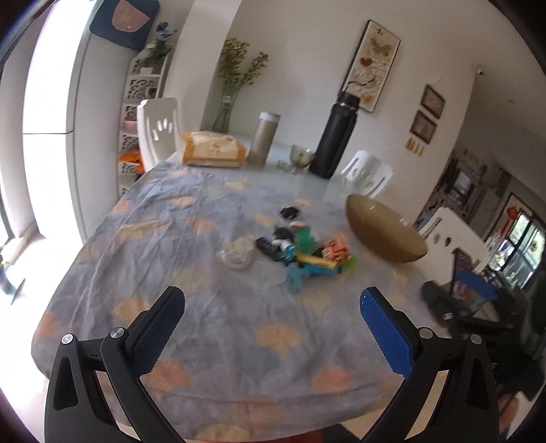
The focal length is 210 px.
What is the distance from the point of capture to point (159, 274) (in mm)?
240

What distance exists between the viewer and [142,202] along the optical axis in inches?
13.34

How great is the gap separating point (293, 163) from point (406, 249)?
53.1 centimetres

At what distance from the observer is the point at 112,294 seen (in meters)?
0.19

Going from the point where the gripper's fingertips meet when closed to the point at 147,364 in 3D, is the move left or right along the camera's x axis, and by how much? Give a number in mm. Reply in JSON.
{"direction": "left", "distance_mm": 49}

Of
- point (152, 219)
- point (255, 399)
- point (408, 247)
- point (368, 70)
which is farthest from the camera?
point (368, 70)

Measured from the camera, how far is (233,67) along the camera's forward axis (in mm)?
798

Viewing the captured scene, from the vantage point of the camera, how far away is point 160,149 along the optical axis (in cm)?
67.3

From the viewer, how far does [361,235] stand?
42.8cm

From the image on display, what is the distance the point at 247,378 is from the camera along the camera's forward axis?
0.571ft

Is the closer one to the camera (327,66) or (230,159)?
(230,159)

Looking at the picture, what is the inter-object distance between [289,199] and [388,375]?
44.8cm

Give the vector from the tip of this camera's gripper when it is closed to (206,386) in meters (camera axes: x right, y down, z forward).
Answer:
(-0.061, 0.118, 0.023)

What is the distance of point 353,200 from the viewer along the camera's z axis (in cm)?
50.3

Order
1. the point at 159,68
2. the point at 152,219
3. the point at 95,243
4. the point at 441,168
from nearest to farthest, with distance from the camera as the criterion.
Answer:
the point at 95,243 < the point at 152,219 < the point at 159,68 < the point at 441,168

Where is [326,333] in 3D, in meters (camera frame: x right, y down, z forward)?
(0.075, 0.141, 0.249)

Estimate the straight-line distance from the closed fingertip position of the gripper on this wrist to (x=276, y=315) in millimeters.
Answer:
145

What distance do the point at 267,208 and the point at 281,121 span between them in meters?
0.82

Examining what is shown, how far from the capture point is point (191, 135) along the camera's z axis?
0.53 metres

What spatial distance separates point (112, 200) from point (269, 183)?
3.509 feet

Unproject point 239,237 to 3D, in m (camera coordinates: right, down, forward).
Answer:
(-0.054, 0.015, 0.355)

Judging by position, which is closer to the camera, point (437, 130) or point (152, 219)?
point (152, 219)

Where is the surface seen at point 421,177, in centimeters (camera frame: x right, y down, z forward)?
(117.8, -39.5, 130.0)

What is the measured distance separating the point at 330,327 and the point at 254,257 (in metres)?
0.16

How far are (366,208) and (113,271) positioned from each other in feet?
1.89

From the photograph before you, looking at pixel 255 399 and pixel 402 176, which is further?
pixel 402 176

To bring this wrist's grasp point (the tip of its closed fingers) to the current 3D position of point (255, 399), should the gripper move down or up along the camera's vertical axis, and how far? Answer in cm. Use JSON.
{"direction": "down", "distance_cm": 13.5}
